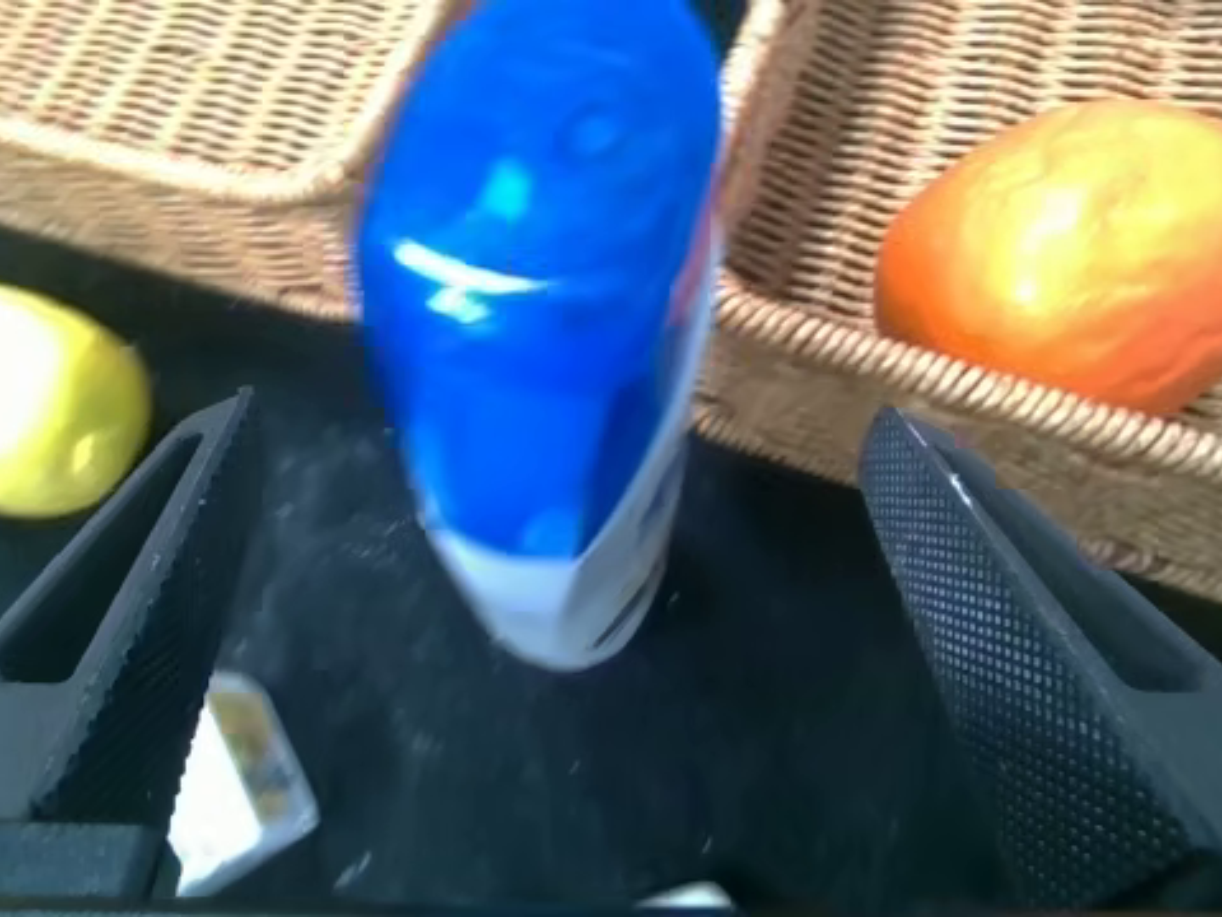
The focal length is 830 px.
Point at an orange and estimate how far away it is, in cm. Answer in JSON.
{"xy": [1085, 266], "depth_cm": 15.8}
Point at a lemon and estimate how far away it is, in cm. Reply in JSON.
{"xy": [1, 390], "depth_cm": 21.7}
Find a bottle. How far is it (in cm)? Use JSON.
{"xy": [538, 245], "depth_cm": 7.1}
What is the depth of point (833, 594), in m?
0.215
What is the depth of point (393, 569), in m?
0.236
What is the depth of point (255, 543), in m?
0.246
